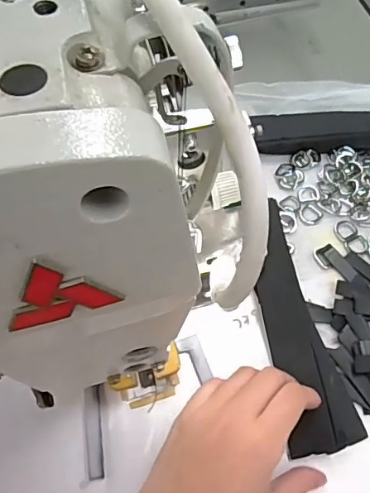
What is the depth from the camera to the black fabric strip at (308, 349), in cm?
37.3
